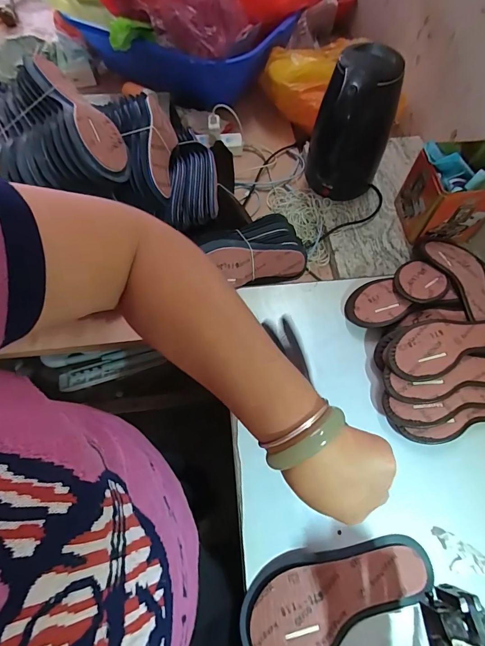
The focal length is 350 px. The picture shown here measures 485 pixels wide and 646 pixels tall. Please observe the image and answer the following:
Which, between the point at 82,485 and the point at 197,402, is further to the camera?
the point at 197,402

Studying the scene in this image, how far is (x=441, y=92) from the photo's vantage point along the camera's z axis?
0.811 m

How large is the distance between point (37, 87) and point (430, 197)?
69.7 centimetres

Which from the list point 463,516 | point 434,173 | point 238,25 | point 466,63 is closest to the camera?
point 463,516

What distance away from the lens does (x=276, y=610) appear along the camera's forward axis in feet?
1.456

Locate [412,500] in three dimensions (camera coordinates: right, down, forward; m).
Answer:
(0.248, 0.258, 0.513)

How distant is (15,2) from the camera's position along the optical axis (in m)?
1.316

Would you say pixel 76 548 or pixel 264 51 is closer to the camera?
pixel 76 548

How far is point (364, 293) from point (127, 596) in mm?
558

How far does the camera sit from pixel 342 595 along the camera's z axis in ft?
1.467

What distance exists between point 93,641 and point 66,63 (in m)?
1.306

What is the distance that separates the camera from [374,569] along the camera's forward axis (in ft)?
1.543

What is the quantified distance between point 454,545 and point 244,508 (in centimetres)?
29.3

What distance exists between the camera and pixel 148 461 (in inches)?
13.93

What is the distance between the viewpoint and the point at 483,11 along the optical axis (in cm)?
67.4

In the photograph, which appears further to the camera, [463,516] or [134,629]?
[463,516]

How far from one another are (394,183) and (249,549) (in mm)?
800

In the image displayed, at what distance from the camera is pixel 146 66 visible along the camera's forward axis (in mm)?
922

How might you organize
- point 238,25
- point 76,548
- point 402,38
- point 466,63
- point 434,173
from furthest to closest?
point 402,38 → point 238,25 → point 466,63 → point 434,173 → point 76,548

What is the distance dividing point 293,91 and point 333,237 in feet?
1.305

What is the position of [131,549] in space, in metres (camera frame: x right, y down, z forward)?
(-0.078, 0.159, 0.248)

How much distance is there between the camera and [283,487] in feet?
1.712

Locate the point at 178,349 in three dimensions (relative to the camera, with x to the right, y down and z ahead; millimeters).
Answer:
(-51, 21, 279)
